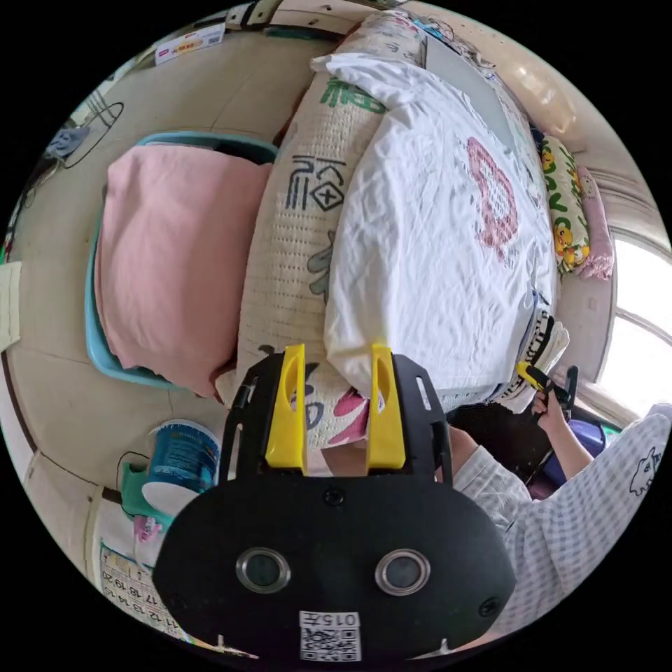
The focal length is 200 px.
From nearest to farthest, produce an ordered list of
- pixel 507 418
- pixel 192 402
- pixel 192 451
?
pixel 192 451
pixel 192 402
pixel 507 418

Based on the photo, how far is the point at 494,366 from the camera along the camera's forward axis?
432 mm

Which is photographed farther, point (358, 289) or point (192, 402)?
point (192, 402)

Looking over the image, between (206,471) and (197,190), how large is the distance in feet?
2.935

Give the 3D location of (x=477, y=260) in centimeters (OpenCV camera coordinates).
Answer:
(26.2, -15.4, 29.9)

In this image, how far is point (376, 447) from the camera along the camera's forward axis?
0.064m

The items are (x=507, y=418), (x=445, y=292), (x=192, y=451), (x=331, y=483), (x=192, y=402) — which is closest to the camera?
(x=331, y=483)

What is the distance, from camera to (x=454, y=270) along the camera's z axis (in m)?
0.278

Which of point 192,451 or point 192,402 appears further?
point 192,402

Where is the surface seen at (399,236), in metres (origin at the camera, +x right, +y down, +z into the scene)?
(0.073, -0.128, 0.210)

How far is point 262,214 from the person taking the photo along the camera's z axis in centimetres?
21.0

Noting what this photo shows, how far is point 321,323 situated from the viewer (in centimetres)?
22.4

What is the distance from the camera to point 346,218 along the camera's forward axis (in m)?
0.198

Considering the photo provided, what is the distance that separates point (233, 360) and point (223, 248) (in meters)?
0.203

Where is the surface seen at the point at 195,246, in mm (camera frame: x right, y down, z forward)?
(-222, -148, 235)

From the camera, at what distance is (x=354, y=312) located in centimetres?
22.2

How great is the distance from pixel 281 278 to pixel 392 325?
0.141 m

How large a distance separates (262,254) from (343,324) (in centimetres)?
12.8

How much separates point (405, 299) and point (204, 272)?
1.004 feet

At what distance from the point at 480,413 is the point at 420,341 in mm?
1635

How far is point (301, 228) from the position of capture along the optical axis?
20.1cm

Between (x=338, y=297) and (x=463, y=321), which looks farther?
(x=463, y=321)

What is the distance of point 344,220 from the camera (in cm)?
19.8
